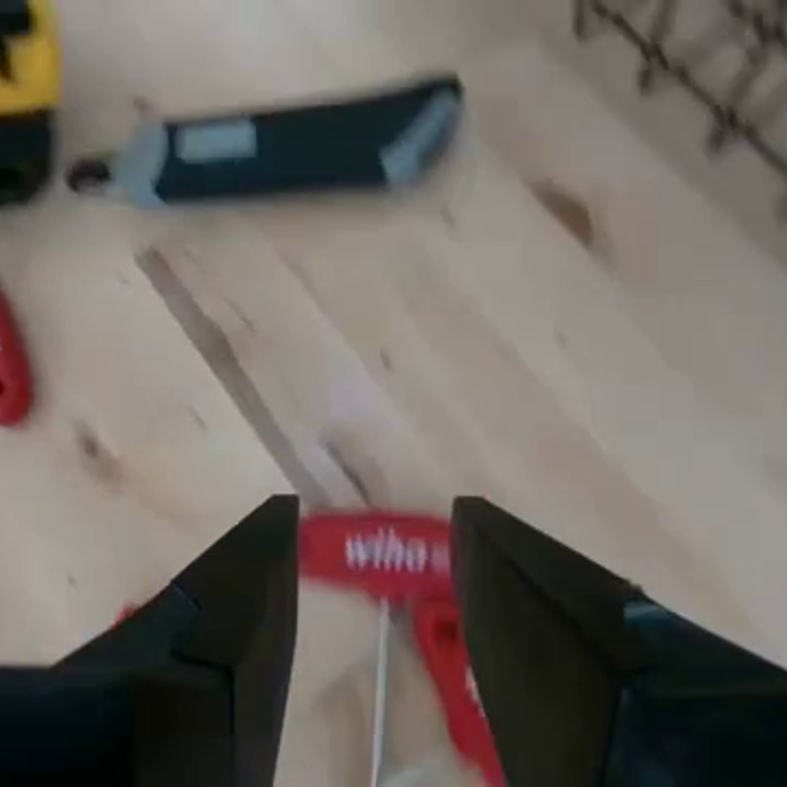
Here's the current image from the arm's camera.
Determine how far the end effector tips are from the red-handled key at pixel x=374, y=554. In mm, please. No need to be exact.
109 mm

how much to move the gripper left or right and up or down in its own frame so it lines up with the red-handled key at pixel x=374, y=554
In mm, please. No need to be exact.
right 9 mm, down 64 mm

